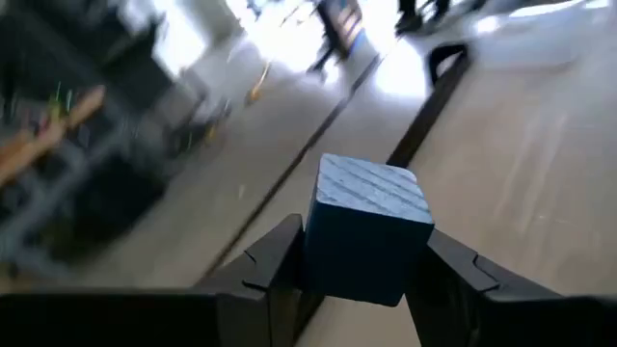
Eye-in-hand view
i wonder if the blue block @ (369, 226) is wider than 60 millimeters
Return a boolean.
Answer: False
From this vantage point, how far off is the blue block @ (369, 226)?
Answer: 0.077 meters
